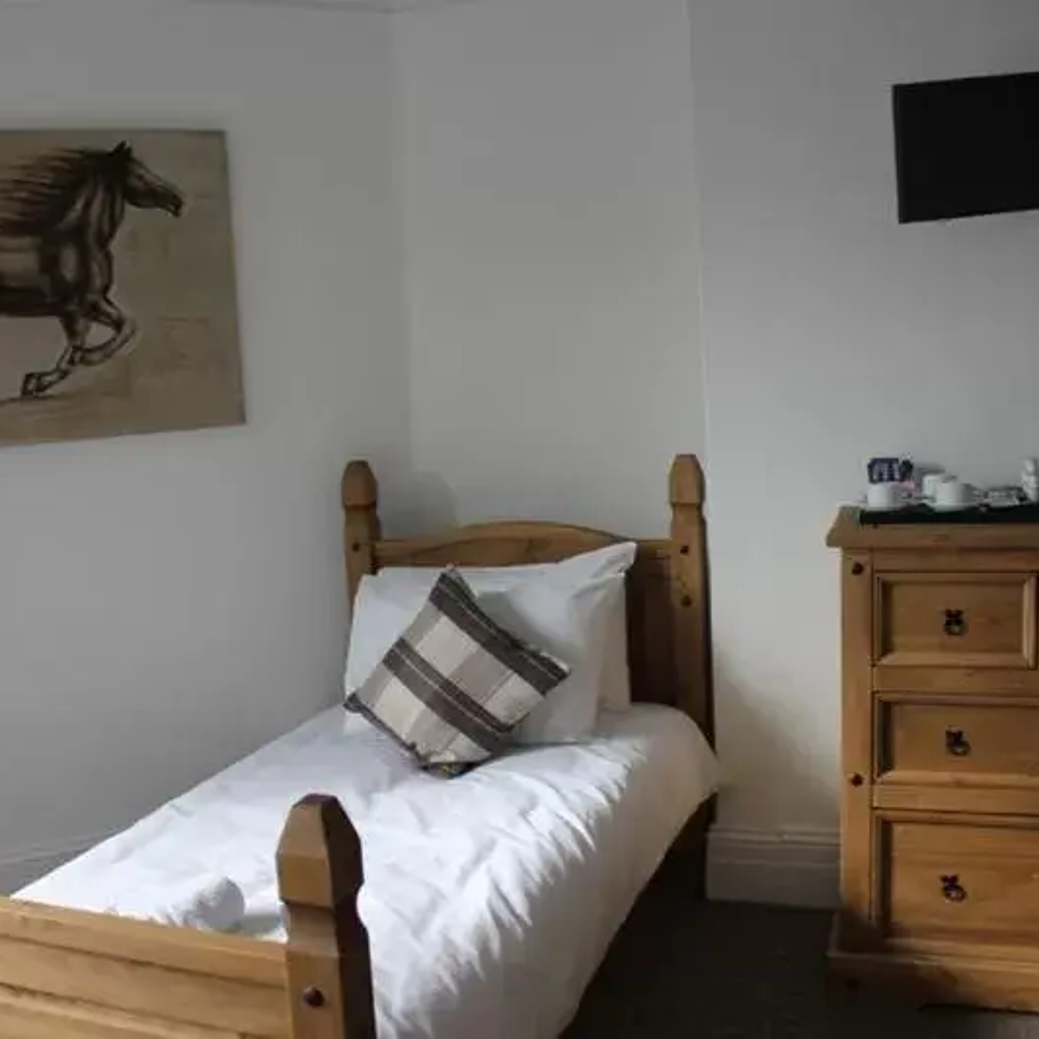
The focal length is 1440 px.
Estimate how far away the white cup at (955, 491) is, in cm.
306.6
